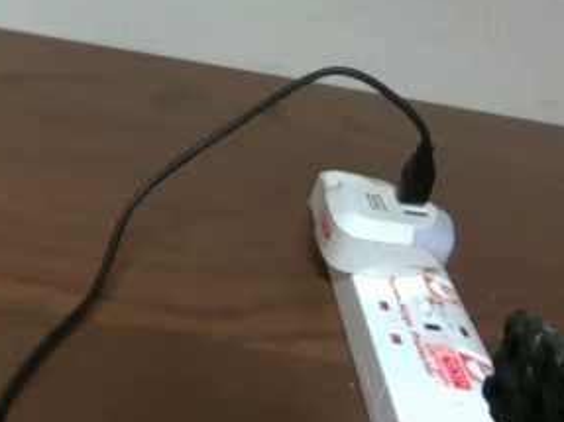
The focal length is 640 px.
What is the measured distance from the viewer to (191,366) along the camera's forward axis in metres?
0.31

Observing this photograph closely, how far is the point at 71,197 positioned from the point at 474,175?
32.8 centimetres

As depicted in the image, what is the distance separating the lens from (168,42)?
592 mm

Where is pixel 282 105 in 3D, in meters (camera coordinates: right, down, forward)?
(-0.002, -0.094, 0.569)

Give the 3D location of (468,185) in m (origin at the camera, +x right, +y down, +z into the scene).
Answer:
(0.142, -0.022, 0.536)

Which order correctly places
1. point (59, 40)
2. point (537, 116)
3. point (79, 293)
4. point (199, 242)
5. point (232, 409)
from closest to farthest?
point (232, 409) < point (79, 293) < point (199, 242) < point (59, 40) < point (537, 116)

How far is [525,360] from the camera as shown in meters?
0.10

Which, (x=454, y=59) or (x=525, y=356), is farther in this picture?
(x=454, y=59)

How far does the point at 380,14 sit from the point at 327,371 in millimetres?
385

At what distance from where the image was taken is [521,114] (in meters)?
0.69

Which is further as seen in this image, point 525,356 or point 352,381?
point 352,381

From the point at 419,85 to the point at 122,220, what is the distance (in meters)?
0.38

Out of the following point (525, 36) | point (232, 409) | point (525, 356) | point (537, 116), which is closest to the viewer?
point (525, 356)

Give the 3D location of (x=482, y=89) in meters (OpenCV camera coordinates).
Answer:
(0.193, -0.122, 0.667)

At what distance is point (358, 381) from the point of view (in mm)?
332

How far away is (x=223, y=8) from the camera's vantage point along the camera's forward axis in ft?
1.91

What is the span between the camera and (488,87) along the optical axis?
666 mm

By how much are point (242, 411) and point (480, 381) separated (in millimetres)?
110

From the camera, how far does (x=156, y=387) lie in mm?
293

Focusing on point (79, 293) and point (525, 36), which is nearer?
point (79, 293)

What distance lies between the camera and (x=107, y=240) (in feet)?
1.19

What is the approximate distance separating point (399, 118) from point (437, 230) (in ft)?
0.84

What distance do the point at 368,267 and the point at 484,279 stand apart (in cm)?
10.8
